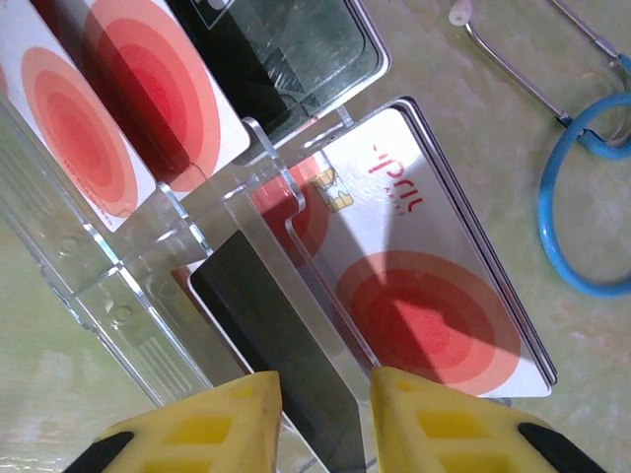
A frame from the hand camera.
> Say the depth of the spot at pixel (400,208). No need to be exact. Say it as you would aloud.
ninety-six millimetres
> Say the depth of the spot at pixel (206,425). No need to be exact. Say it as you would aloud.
seventy-two millimetres
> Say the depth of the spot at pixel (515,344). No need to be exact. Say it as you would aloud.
ninety-nine millimetres
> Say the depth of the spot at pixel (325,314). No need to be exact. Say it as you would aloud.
one hundred twenty-four millimetres
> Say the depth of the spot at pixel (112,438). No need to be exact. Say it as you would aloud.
sixty-three millimetres
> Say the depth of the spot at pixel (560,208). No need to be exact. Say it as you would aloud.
two hundred fifty-nine millimetres
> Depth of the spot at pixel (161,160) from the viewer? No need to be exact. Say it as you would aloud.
one hundred fifteen millimetres
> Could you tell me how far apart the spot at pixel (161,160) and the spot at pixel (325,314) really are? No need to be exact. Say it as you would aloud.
seventy millimetres
